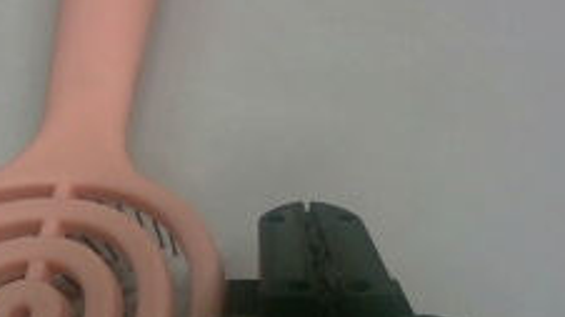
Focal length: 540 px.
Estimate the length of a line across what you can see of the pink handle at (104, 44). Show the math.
Real size ≈ 2.1 cm
Edges: (56, 36), (140, 51)
Apparent size = √((140 - 56)² + (51 - 36)²) = 85 px
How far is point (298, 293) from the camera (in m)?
0.081
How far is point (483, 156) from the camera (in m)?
0.161
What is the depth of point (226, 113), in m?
0.157
